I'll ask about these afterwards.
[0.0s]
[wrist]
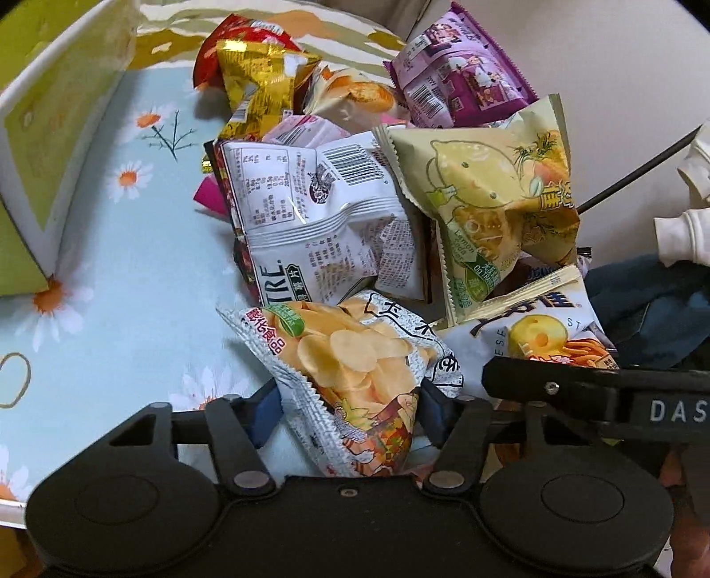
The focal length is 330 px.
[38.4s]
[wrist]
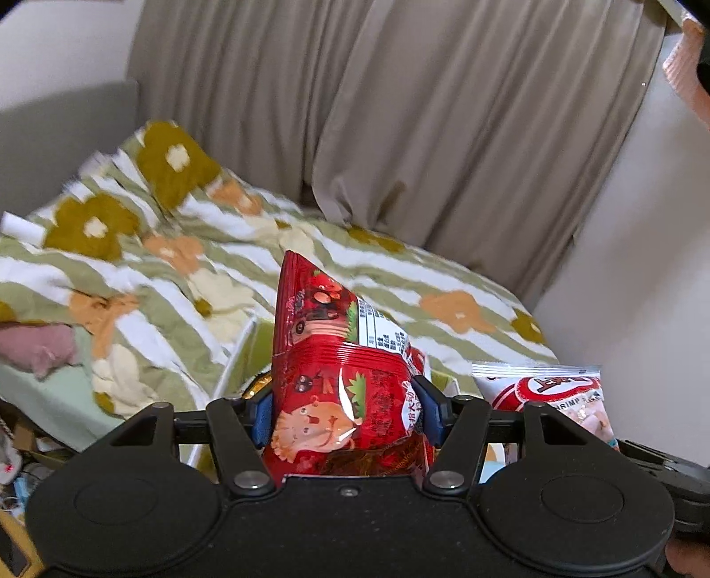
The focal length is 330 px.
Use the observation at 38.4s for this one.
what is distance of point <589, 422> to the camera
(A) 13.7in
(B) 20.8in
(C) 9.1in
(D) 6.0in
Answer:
(D)
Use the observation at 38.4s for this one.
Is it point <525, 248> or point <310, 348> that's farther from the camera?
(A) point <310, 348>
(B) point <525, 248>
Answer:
(B)
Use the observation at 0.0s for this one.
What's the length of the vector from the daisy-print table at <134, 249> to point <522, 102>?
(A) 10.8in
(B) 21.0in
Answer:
(A)
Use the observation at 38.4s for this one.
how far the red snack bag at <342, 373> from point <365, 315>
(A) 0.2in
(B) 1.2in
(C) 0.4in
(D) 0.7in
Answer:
(B)
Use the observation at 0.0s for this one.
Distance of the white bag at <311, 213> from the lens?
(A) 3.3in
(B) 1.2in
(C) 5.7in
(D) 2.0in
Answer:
(C)
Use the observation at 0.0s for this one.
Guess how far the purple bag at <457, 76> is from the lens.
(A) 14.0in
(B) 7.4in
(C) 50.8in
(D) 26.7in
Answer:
(B)
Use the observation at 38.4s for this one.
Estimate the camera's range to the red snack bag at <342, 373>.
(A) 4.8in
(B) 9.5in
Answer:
(A)
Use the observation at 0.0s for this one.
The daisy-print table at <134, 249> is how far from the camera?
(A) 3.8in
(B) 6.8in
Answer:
(B)
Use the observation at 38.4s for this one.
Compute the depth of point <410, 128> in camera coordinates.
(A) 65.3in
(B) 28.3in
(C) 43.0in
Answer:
(C)
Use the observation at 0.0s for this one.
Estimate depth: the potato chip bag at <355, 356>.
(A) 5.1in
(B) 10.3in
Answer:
(A)
